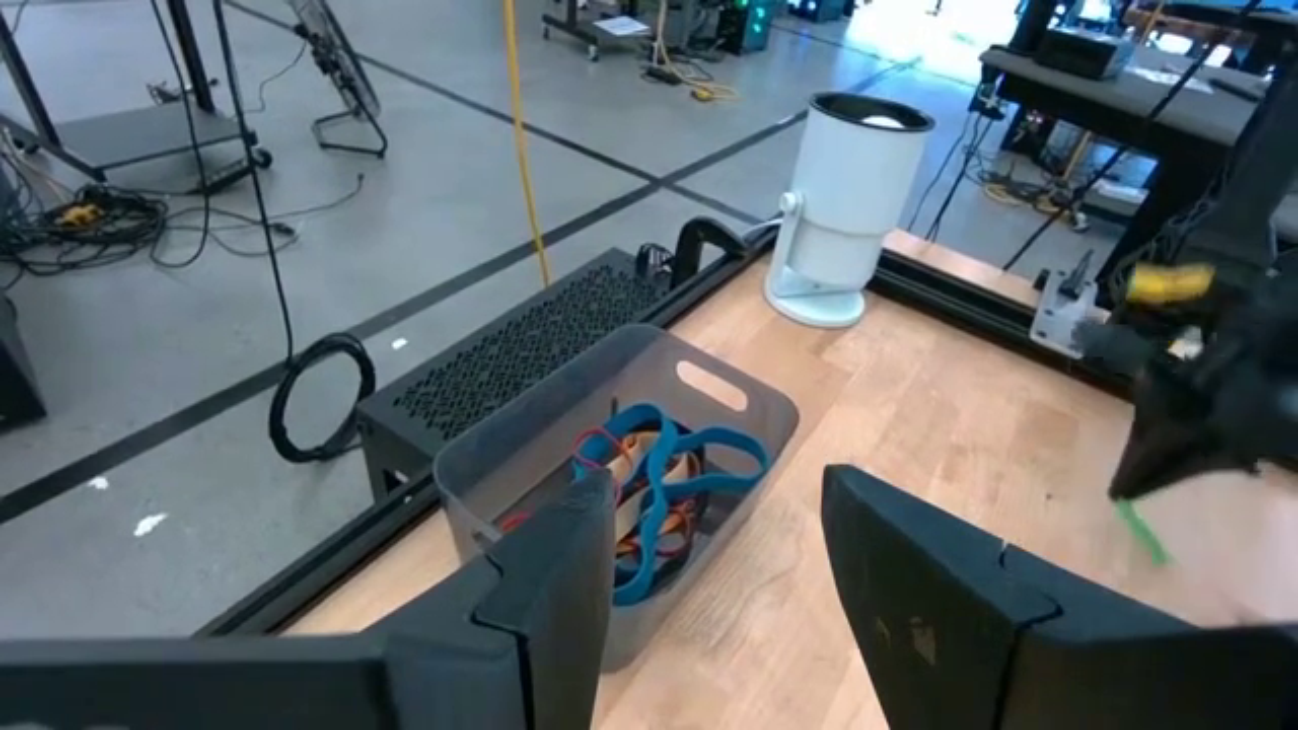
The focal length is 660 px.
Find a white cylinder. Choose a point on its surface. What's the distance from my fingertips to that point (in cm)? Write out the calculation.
Where the fingertips would meet: pixel (715, 486), depth ≈ 11.0 cm
White cylinder: pixel (867, 132), depth ≈ 51.9 cm
Forward = object depth - fingertip depth = 51.9 - 11.0 = 40.9 cm
Right of the fingertips ≈ 15.9 cm
Down from the fingertips ≈ -20.9 cm
Total distance = sqrt(forward^2 + right^2 + down^2) = sqrt(40.9^2 + 15.9^2 + (-20.9)^2) = 48.6 cm
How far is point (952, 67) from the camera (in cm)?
500.3
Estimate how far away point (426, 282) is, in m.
2.079
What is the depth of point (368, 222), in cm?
230.8
